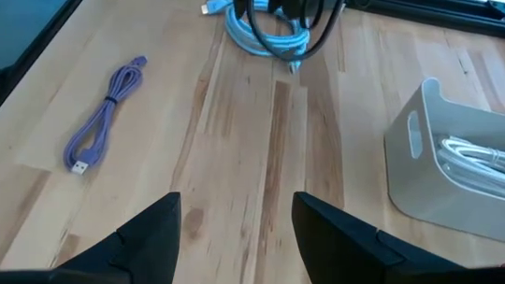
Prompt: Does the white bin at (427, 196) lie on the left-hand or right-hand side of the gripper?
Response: right

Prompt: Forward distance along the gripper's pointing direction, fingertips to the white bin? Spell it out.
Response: sixteen centimetres

